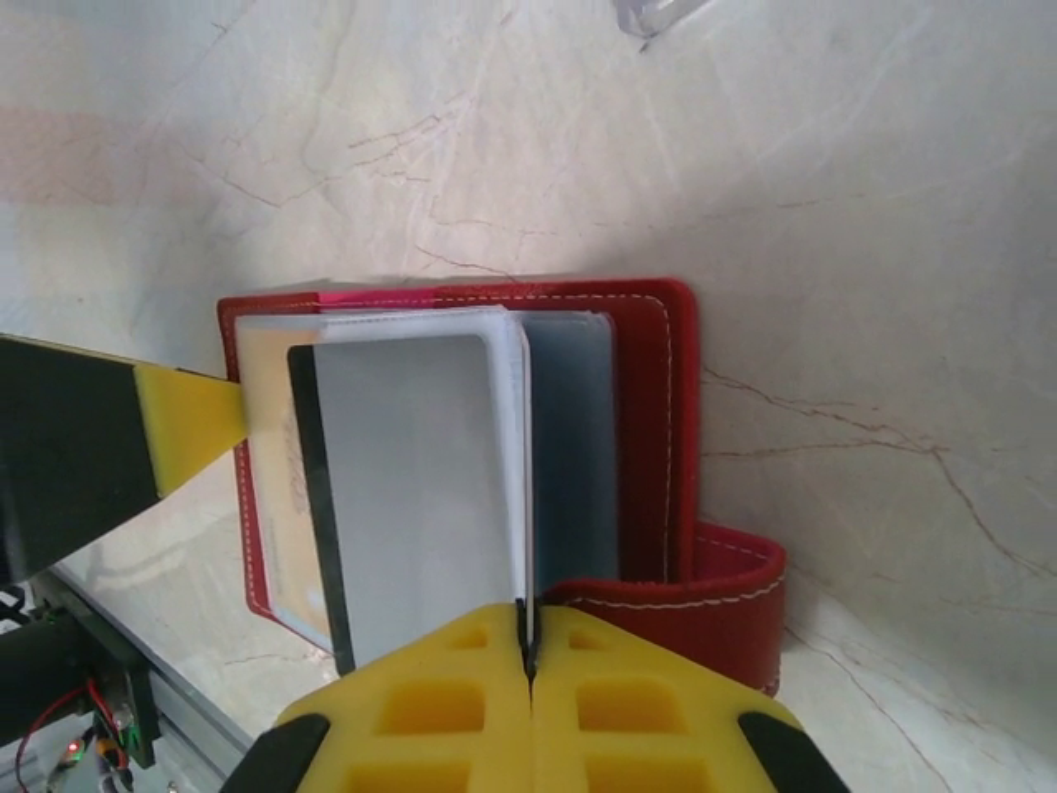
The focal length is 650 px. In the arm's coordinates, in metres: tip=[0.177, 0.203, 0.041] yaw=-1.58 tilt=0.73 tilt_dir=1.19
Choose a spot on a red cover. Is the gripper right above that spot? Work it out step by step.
Red cover: pixel (702, 593)
Spot straight below the gripper: (638, 567)
Offset right in the picture ~ 0.019 m
Offset up in the picture ~ 0.008 m (measured parallel to the ground, though from here the point appears below the landing spot)
Picture right, in the arm's axes = (cos(yaw), sin(yaw)) = (cos(-1.58), sin(-1.58)) = (-0.009, -1.000)
Picture up, in the arm's axes = (-sin(yaw), cos(yaw)) = (1.000, -0.009)
Move = offset right * picture right + offset up * picture up = 0.019 * (-0.009, -1.000) + 0.008 * (1.000, -0.009) = (0.008, -0.019) m
Goal = tip + move = (0.177, 0.203) + (0.008, -0.019) = (0.185, 0.184) m
Distance to move = sqrt(0.008**2 + (-0.019)**2) = 0.021 m
Lined up (within 0.02 m)? 0.021 >= 0.02, so no
